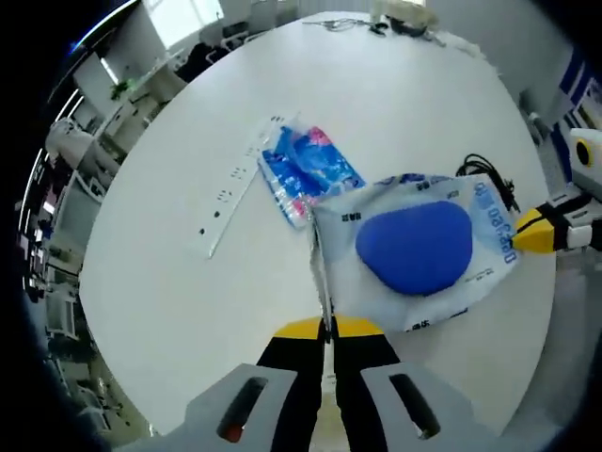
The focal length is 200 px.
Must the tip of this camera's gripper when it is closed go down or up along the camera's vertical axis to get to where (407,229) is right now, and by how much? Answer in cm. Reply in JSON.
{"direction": "up", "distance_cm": 5.3}

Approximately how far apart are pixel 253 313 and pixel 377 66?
588 millimetres

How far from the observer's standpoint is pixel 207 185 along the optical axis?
284mm

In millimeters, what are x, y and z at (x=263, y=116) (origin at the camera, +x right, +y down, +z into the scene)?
(-108, -221, 326)

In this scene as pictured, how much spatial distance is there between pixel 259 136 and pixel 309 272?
0.25m

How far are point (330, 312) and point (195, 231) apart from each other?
241 mm

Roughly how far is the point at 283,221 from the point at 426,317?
0.19m

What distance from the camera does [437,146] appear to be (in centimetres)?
26.4

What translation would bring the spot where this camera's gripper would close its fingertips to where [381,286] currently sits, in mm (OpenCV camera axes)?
(47, -10, 13)

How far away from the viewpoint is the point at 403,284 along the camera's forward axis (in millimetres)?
133

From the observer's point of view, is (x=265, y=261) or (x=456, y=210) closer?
(x=456, y=210)

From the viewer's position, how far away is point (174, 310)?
22.2cm

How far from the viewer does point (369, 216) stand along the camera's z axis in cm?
15.9

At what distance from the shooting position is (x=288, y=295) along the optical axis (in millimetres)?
217

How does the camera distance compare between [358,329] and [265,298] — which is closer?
[358,329]

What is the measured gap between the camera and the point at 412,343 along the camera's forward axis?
183 mm

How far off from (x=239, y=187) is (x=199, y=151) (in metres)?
0.16

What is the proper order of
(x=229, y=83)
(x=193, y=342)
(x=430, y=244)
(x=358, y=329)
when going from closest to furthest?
(x=358, y=329)
(x=430, y=244)
(x=193, y=342)
(x=229, y=83)

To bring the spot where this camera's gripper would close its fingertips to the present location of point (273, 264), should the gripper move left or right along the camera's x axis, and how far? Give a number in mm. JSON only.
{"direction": "left", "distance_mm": 53}

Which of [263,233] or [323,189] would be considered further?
[263,233]

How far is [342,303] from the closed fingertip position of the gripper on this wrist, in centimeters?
2.2

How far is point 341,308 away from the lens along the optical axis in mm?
134

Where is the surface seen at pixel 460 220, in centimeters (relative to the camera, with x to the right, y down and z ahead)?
(12.2, -1.0, 14.3)

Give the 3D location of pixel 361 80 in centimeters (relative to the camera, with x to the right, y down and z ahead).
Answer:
(9.2, -33.4, 34.2)

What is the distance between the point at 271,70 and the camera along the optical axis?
15.99 inches

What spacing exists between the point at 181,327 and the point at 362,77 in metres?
0.59

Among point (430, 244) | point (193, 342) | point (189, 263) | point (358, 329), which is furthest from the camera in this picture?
point (189, 263)
